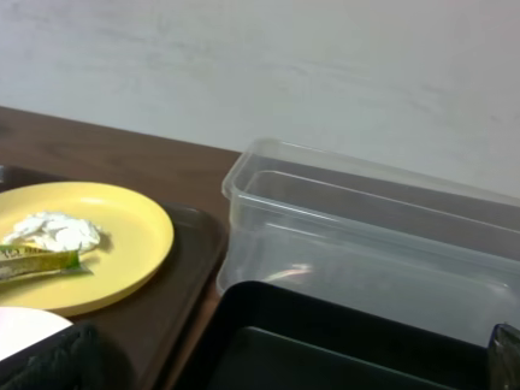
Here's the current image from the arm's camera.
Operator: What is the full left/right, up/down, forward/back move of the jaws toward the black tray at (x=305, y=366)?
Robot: right by 1.1 centimetres, then down by 15.4 centimetres, then forward by 14.7 centimetres
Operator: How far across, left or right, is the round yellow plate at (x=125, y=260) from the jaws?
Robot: left by 14.8 centimetres
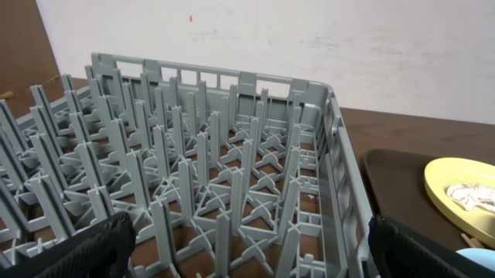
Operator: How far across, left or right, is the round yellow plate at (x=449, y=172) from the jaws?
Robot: right by 31.9 centimetres
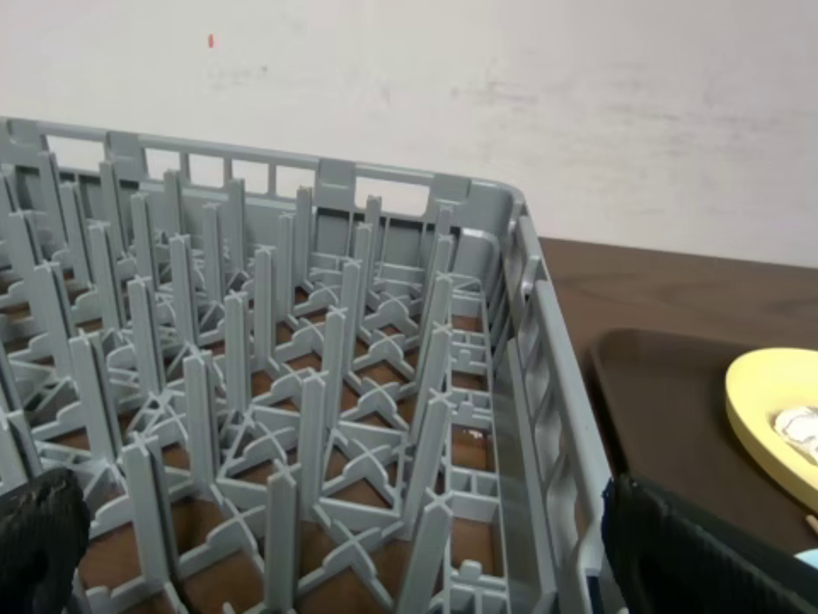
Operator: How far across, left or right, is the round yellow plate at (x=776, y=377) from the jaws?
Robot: right by 31.6 centimetres
